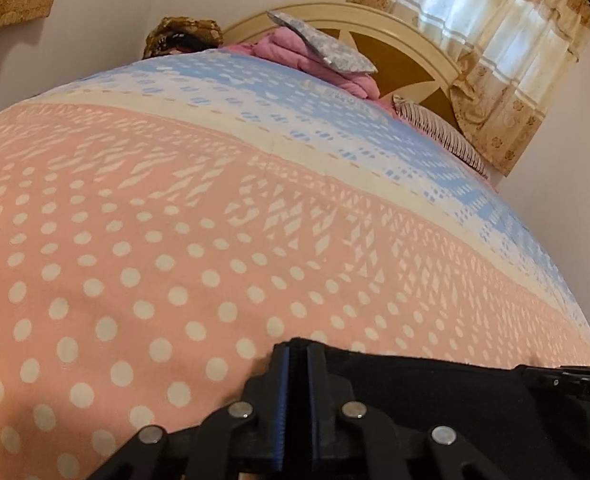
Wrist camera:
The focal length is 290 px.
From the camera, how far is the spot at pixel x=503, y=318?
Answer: It's roughly 0.270 metres from the lens.
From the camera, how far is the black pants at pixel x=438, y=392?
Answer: It's roughly 0.137 metres from the lens.
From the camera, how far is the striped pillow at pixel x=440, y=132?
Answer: It's roughly 1.363 metres from the lens.
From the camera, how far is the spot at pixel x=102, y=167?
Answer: It's roughly 0.170 metres from the lens.
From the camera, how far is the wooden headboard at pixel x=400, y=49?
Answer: It's roughly 1.352 metres from the lens.
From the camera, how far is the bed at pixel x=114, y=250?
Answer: It's roughly 0.125 metres from the lens.
